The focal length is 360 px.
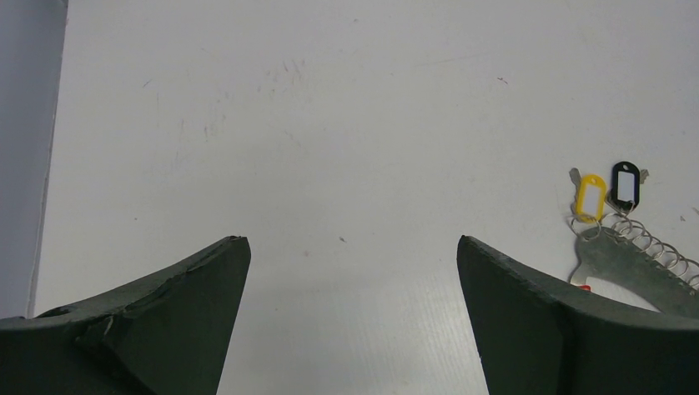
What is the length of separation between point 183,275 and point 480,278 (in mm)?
92

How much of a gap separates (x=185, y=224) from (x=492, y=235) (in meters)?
0.291

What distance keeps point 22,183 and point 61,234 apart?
0.086 m

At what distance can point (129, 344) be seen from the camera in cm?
7.3

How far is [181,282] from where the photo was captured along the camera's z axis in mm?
95

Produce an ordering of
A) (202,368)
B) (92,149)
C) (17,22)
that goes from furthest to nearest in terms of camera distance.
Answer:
(17,22) > (92,149) > (202,368)

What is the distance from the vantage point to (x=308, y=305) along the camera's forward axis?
0.319 metres

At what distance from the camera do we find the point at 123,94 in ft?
1.389

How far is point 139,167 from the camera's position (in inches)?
15.26

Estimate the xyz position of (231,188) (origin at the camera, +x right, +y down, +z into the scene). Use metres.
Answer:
(-0.118, -0.009, 0.364)

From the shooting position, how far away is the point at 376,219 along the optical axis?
33.4 cm

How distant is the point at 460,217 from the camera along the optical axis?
325mm

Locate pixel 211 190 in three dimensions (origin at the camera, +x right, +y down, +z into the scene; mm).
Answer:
(-139, -7, 367)

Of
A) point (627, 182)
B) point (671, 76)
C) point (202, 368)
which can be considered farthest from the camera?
point (671, 76)

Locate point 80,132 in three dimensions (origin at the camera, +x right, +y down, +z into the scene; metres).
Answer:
(-0.308, -0.074, 0.414)

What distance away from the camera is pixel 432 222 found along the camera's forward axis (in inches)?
12.86

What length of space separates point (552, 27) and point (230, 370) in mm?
457

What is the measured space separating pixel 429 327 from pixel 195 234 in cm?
23.5

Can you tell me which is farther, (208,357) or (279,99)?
(279,99)

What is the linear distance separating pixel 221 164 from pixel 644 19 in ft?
1.494

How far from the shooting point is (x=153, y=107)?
16.18 inches

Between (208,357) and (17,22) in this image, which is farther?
(17,22)

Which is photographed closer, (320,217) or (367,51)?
(320,217)
